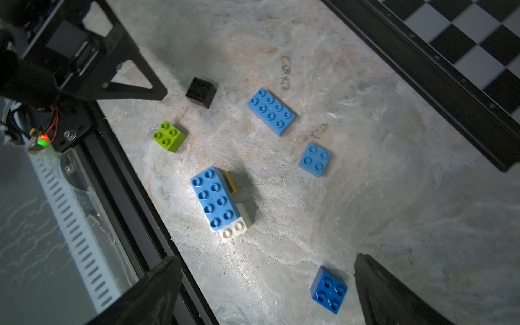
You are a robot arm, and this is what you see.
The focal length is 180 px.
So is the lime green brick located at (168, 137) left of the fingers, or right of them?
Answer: Left, as far as I can tell.
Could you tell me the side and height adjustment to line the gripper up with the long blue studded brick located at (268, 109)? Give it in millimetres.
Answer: The move is 3 millimeters right and 35 millimeters up.
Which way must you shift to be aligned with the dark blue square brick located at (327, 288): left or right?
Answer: The dark blue square brick located at (327, 288)? right.
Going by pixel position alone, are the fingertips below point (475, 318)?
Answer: No.
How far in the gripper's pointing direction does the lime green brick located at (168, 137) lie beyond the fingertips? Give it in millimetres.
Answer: The lime green brick located at (168, 137): 181 millimeters.
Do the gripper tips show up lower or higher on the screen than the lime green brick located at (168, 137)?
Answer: In the image, the gripper tips appear lower than the lime green brick located at (168, 137).
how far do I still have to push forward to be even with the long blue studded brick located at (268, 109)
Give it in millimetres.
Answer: 188 millimeters.
